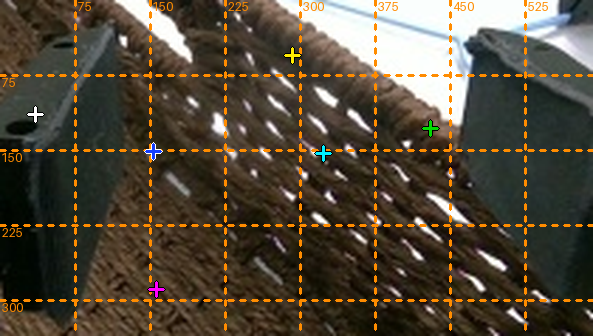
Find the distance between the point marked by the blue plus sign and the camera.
About 10.2 in

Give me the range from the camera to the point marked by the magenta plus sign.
About 9.0 in

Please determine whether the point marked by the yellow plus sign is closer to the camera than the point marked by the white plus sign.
No

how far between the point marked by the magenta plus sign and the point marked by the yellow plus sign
About 4.5 in

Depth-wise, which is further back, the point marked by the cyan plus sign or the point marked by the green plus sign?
The point marked by the cyan plus sign

